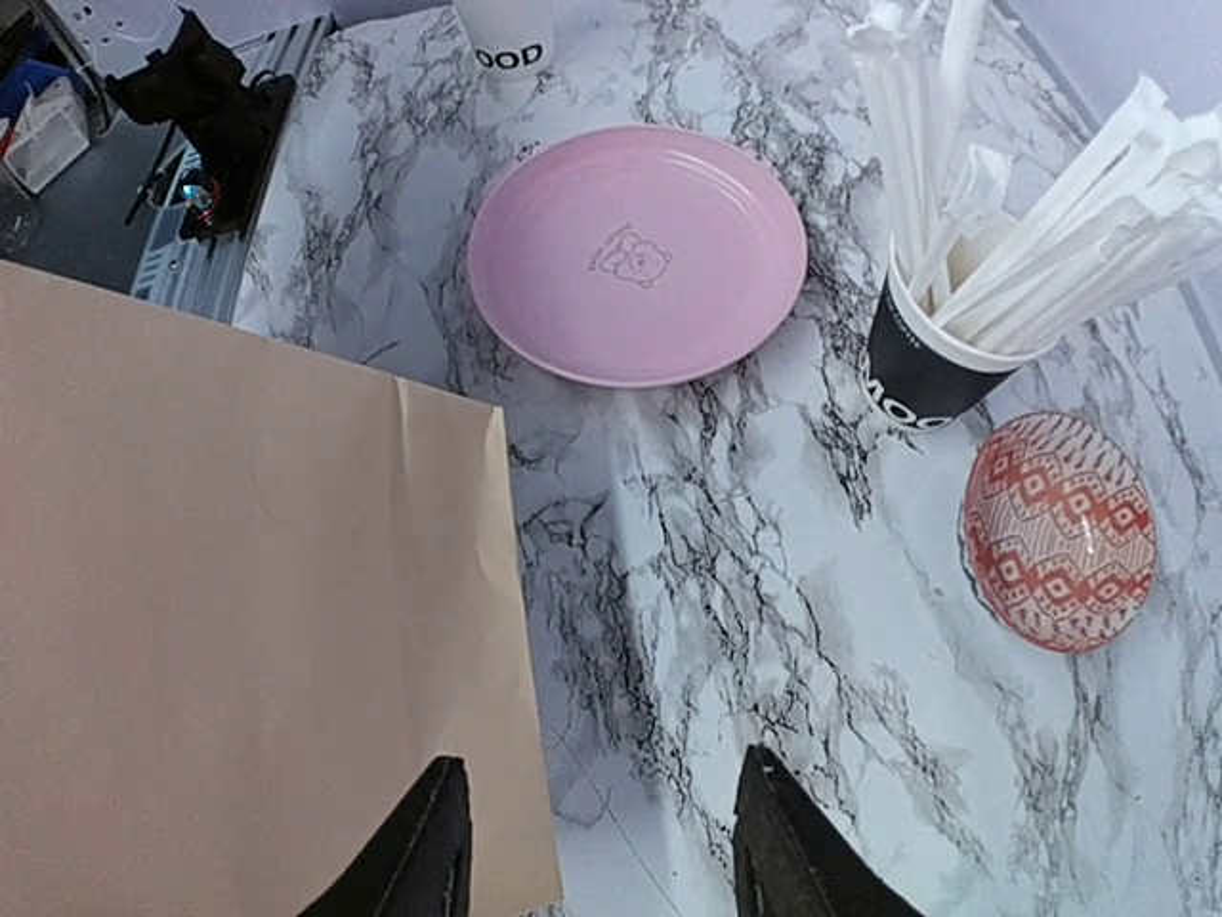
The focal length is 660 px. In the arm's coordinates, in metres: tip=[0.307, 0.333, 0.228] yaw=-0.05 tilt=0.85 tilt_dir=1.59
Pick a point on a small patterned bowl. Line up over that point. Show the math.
Small patterned bowl: pixel (1060, 530)
Spot straight below the gripper: (636, 739)
Error right in the image: about 0.235 m
Error up in the image: about 0.084 m
Image right, in the arm's axes = (cos(yaw), sin(yaw)) = (cos(-0.05), sin(-0.05)) = (0.999, -0.050)
Image up, in the arm's axes = (-sin(yaw), cos(yaw)) = (0.050, 0.999)
Move = error right * image right + error up * image up = 0.235 * (0.999, -0.050) + 0.084 * (0.050, 0.999) = (0.239, 0.072) m
New position = tip + move = (0.307, 0.333) + (0.239, 0.072) = (0.546, 0.405) m
Distance to move = sqrt(0.239^2 + 0.072^2) = 0.250 m
Lined up already (within 0.02 m)? 0.250 >= 0.02, so no
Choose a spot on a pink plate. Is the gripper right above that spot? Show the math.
Pink plate: pixel (636, 253)
Spot straight below the gripper: (636, 739)
Error right in the image: about 0.010 m
Error up in the image: about 0.274 m
Image right, in the arm's axes = (cos(yaw), sin(yaw)) = (cos(-0.05), sin(-0.05)) = (0.999, -0.050)
Image up, in the arm's axes = (-sin(yaw), cos(yaw)) = (0.050, 0.999)
Move = error right * image right + error up * image up = 0.010 * (0.999, -0.050) + 0.274 * (0.050, 0.999) = (0.024, 0.273) m
New position = tip + move = (0.307, 0.333) + (0.024, 0.273) = (0.331, 0.606) m
Distance to move = sqrt(0.024^2 + 0.273^2) = 0.274 m
Lined up (within 0.02 m)? 0.274 >= 0.02, so no
